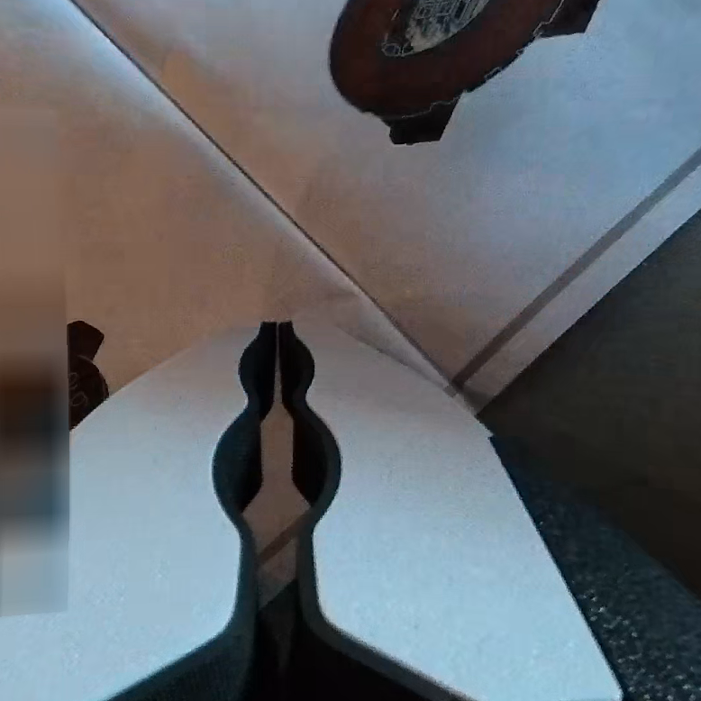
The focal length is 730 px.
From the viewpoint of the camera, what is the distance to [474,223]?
147mm

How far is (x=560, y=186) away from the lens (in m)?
0.146

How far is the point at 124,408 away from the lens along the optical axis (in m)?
0.099

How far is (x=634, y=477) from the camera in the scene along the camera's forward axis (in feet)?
0.442

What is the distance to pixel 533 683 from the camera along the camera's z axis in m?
0.067
